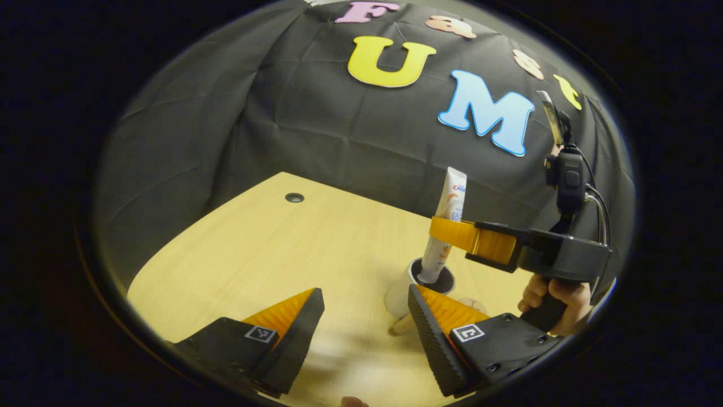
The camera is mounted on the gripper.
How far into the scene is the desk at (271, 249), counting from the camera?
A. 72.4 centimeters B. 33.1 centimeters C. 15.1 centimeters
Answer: B
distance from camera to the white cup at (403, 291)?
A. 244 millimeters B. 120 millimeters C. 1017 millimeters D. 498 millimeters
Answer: A
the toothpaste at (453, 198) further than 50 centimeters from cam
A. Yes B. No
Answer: B
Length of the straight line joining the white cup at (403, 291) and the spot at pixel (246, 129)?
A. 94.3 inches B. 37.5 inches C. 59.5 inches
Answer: B
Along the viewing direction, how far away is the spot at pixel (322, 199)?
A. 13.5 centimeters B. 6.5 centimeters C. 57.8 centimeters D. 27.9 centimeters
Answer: C
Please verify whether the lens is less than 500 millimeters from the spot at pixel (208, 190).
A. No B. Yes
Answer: A
